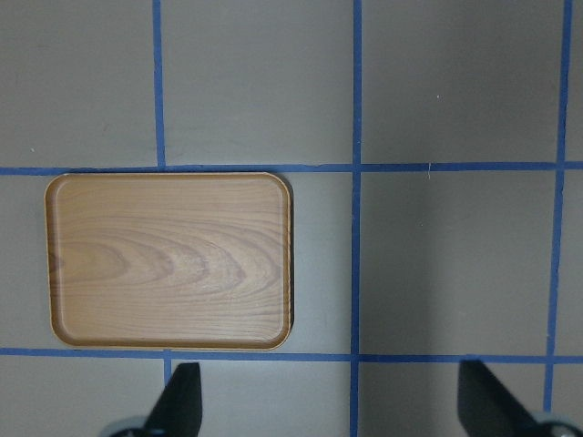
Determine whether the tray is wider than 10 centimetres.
yep

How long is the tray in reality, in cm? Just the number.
31.7

